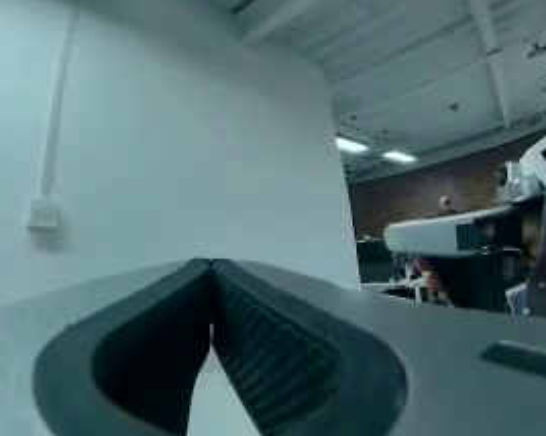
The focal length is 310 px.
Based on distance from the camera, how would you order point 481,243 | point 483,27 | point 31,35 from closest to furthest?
1. point 481,243
2. point 31,35
3. point 483,27

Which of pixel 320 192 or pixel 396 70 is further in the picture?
pixel 396 70

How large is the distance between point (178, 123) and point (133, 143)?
0.828 feet

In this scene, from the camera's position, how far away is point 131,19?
1.075 meters

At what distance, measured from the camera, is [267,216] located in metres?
1.634

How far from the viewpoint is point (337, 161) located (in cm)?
231.3

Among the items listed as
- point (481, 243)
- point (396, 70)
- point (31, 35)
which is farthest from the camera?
point (396, 70)

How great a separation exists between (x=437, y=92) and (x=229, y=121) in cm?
321.7

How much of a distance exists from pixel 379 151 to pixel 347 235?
320.7 centimetres

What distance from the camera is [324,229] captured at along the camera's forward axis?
80.47 inches

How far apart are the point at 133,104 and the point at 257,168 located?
29.12 inches

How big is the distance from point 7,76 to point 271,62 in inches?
62.80

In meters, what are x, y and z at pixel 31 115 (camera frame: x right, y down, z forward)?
(-0.797, -0.291, 0.782)

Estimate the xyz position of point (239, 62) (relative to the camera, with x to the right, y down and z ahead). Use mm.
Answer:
(-177, -897, 1618)

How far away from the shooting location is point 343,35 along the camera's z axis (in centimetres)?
209.6

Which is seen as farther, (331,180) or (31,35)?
(331,180)

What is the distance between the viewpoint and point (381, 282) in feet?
13.275

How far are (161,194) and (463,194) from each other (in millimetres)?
5836

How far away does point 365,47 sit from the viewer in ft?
7.569

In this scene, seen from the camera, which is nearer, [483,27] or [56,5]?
[56,5]

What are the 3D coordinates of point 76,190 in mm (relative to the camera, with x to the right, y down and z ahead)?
(-652, -57, 911)

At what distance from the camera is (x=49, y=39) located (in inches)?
31.69

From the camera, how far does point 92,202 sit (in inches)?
37.56
